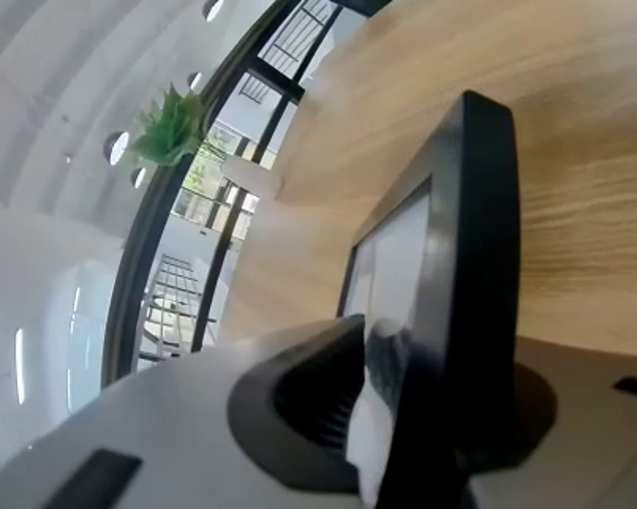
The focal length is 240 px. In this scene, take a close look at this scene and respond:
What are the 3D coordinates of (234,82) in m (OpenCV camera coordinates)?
(-0.283, -0.494, 0.608)

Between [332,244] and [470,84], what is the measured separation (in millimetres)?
238

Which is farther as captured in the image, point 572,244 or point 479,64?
point 479,64

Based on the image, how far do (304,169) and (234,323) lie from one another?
338 millimetres

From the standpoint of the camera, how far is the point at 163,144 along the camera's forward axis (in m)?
0.318

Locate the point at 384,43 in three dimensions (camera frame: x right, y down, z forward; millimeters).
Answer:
(106, -396, 324)

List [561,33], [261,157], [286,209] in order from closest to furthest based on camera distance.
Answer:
[561,33] < [286,209] < [261,157]

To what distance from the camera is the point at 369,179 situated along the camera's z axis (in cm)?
26.3

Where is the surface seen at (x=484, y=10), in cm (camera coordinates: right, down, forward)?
(19.0, -29.8, 14.5)

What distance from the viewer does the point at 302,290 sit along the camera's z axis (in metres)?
0.324

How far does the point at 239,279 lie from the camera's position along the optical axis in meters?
0.549

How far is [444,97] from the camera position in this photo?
0.186 m

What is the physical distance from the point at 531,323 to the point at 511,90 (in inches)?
7.34

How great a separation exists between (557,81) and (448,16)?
0.792ft

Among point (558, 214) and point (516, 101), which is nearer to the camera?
point (558, 214)

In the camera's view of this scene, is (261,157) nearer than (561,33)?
No

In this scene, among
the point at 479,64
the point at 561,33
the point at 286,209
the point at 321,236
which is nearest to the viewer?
the point at 561,33

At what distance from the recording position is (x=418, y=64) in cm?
23.2

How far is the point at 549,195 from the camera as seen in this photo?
10.2 cm

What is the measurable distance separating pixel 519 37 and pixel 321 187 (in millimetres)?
322

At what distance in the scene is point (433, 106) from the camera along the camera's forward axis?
0.198 m

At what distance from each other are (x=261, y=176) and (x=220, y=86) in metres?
0.380

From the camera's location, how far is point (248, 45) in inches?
23.34
